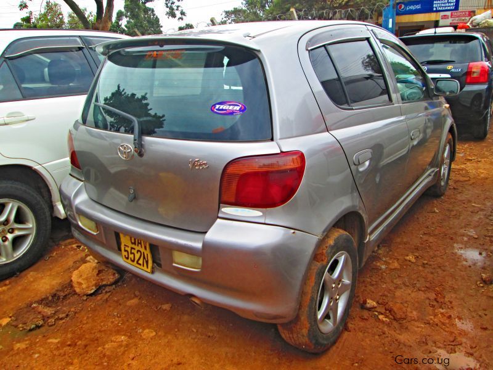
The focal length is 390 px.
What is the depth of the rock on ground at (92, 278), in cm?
283.2
